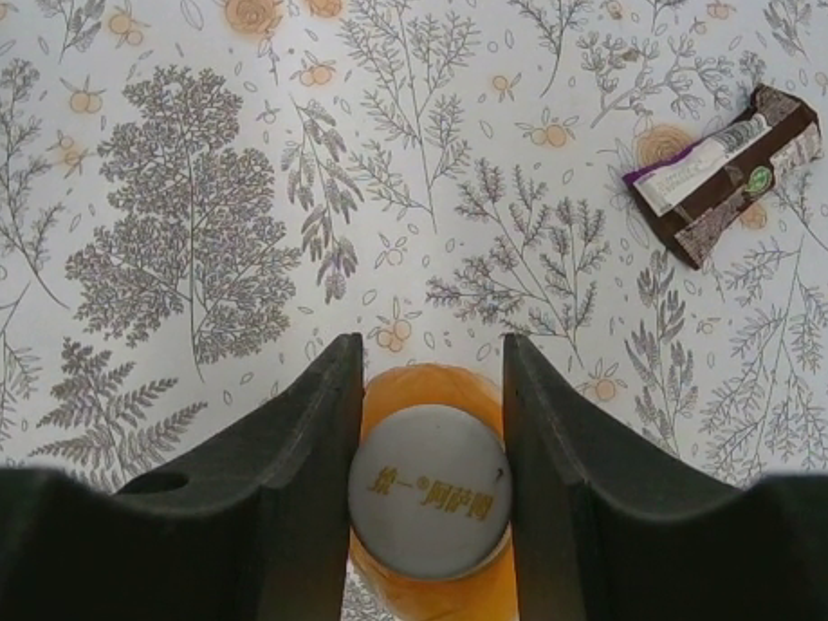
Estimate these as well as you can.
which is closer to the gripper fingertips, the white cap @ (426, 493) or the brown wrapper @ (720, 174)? The white cap
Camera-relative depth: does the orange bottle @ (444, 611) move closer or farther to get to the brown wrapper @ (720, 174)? Farther
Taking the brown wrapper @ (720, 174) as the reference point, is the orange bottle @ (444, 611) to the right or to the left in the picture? Left
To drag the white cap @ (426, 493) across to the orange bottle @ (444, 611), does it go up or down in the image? Down
